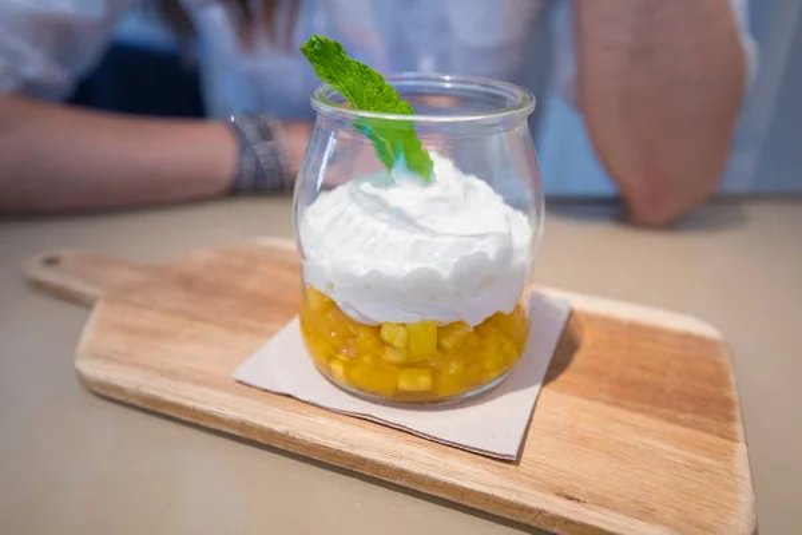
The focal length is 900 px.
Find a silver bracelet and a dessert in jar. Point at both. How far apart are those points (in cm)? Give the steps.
Silver bracelet: pixel (261, 155), depth ~ 49.4 cm
Dessert in jar: pixel (420, 241), depth ~ 27.4 cm
Offset across the image ~ 9.8 cm
Depth offset = 49.4 - 27.4 = 22.0 cm
Distance = sqrt(offset across the image**2 + depth offset**2) = sqrt(9.8**2 + 22.0**2) = 24.1 cm
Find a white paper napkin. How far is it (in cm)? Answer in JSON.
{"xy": [432, 423], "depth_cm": 28.5}
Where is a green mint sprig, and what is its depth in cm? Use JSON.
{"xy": [370, 100], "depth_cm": 28.1}
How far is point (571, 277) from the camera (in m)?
0.410
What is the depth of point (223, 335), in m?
0.334
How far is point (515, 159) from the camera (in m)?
0.307
